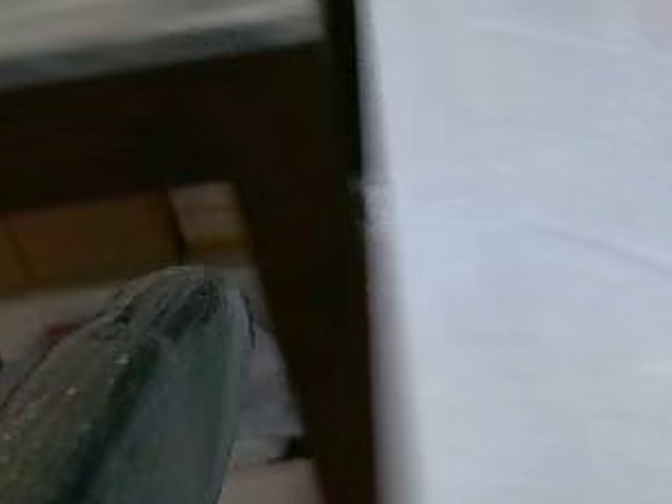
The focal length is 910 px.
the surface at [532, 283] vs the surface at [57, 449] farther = surface at [532, 283]
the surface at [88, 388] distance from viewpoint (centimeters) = 7.5
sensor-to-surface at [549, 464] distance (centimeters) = 17.1
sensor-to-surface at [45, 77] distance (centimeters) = 44.8
